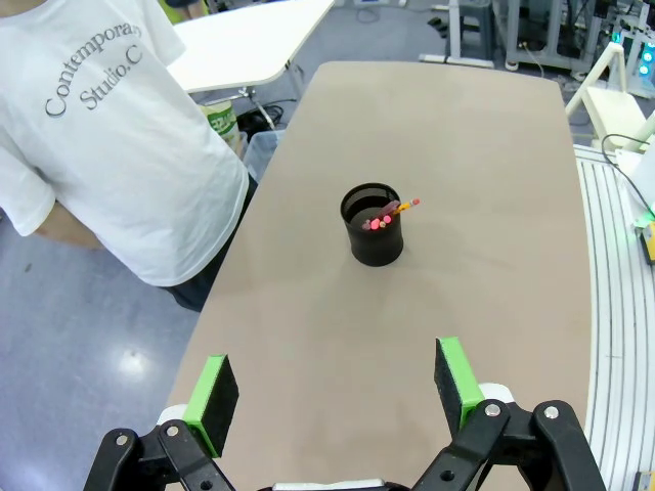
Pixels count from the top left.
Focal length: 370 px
The camera sees the pen holder located at (373, 224) at a depth of 1.5 feet.
The Euclidean distance from the point at (424, 29) to the pen holder located at (373, 224) measures 9.4 feet.
Relative to the camera, the point at (187, 220) sits at a depth of 2.3 feet.
Between the point at (358, 45) and the point at (71, 467), the nearer to the camera turns out to be the point at (71, 467).
The distance from the camera to the point at (216, 17) is 4.2 feet.
Between the point at (424, 29) and the point at (578, 74), the one closer to the camera is the point at (578, 74).
In camera coordinates, the point at (526, 241) has a depth of 1.7 feet.
